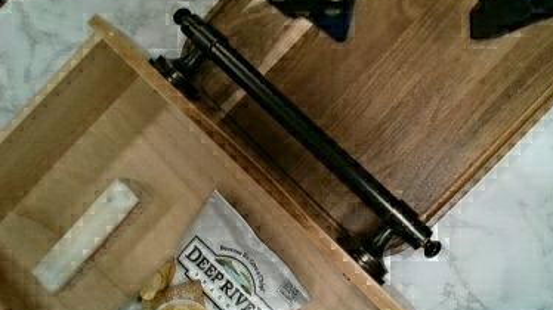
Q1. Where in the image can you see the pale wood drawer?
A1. <89, 148>

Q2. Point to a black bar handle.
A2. <303, 129>

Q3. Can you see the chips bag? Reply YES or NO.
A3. YES

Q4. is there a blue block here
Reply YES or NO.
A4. NO

